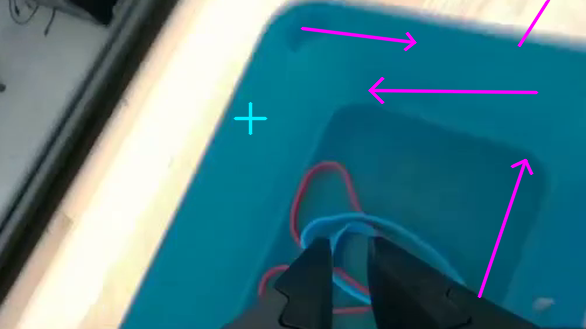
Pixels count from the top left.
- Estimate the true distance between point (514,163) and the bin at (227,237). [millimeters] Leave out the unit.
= 127
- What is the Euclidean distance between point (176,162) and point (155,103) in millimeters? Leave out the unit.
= 47
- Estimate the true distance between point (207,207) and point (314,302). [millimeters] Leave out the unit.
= 89
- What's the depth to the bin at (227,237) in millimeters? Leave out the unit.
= 163
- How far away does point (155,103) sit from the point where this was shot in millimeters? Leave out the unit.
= 246
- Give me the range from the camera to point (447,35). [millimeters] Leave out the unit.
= 125
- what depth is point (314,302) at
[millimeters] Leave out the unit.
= 66
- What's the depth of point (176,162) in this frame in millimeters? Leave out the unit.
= 226
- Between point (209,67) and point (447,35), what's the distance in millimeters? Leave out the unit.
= 153
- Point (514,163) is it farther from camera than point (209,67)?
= no
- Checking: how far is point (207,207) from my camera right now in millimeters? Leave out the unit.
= 146
